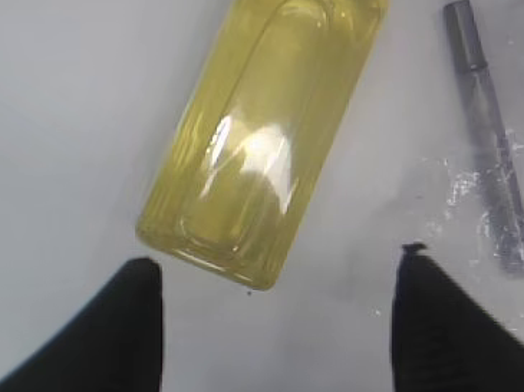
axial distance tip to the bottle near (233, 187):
6 in
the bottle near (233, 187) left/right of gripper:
left
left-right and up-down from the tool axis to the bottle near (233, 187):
1 in left, then 2 in down
